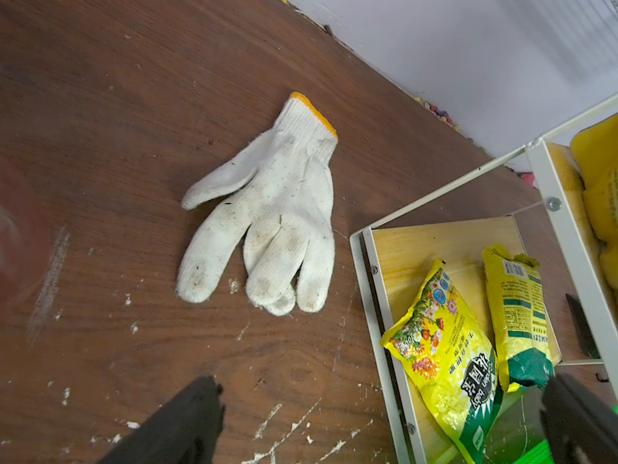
Prompt: For this image, is the shelf at (439, 242) less than 200 mm away from the camera?
Response: no

Prompt: depth of the spot at (366, 420)
A rough figure will do. Tell me briefly.
Response: The depth of the spot at (366, 420) is 302 mm.

Prompt: 800 mm: is the spot at (369, 179) farther than that from the camera?
Response: no

Prompt: Which one is more distant from the lens: the spot at (271, 57) or the spot at (571, 226)? Answer in a sentence.
Response: Between the spot at (271, 57) and the spot at (571, 226), the object deeper in the scene is the spot at (271, 57).

Prompt: distance the spot at (571, 226) and the shelf at (439, 242)
A rough figure will do. Answer in a sentence.
Response: Measured point to point, the spot at (571, 226) and the shelf at (439, 242) are 200 mm apart.

Prompt: Depth of the spot at (408, 232) from the viewer? A rough figure will do. Answer in a sentence.
Response: In this image, the depth of the spot at (408, 232) is roughly 343 mm.

Prompt: How far away does the spot at (587, 0) sit from the point where this was shot? A rough figure will do. Answer in a sentence.
Response: From where the picture was taken, the spot at (587, 0) is about 344 mm away.

